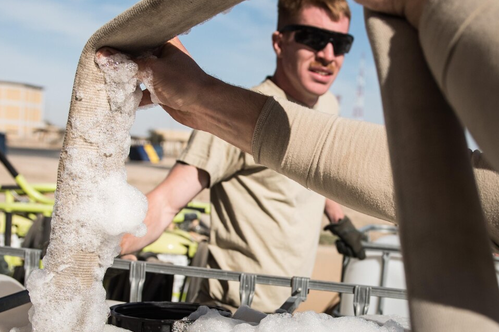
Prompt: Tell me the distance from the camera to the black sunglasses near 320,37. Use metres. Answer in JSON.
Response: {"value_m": 1.52}

